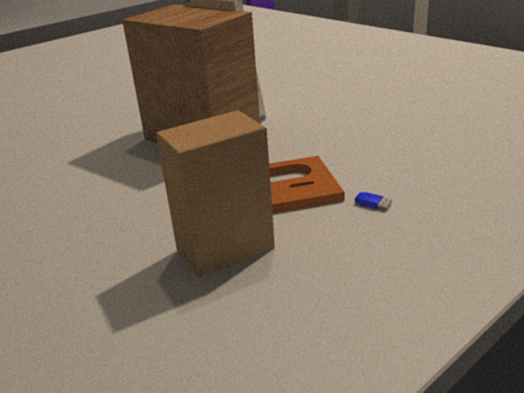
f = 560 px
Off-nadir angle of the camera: 60°
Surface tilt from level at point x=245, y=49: 90°
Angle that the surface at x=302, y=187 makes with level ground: 6°
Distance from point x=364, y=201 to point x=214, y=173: 174 mm
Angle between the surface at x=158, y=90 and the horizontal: 90°
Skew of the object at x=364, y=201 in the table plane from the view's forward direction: 56°
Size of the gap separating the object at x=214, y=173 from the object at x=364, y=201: 101 mm
